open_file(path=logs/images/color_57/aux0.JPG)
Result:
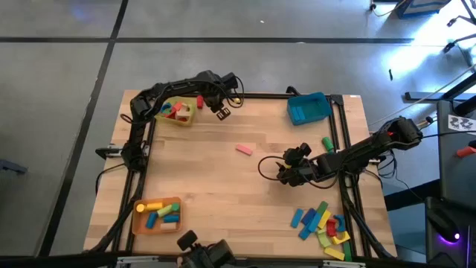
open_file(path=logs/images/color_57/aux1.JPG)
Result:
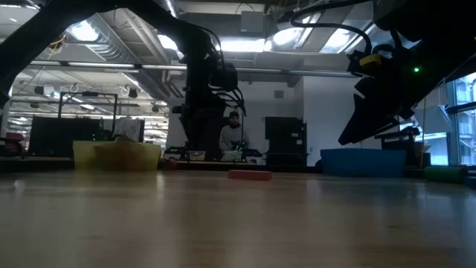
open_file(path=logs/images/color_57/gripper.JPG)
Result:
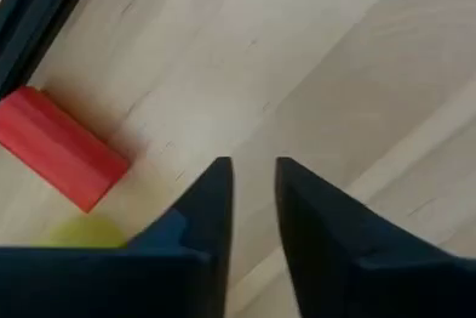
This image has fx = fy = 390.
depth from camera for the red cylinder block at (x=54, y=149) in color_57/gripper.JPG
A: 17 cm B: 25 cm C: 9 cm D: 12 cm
A
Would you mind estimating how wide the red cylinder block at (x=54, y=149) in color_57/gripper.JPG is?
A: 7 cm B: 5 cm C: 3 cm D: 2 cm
C
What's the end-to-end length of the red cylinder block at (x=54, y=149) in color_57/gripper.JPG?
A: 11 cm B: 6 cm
B
